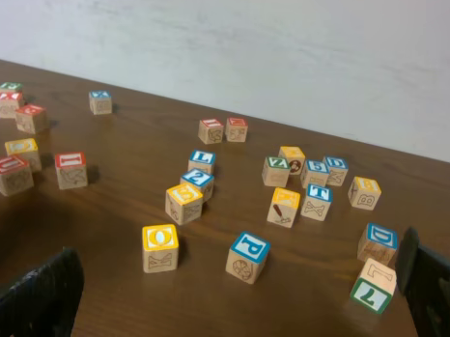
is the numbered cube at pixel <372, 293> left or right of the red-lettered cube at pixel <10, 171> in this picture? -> Right.
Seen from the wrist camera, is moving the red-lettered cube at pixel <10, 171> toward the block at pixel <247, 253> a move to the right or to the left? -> Right.
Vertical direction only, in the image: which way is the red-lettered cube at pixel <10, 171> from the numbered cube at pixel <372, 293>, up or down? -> Up.
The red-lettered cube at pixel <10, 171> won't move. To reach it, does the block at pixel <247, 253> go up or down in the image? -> Up.
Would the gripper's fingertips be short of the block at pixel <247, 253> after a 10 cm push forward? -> Yep.
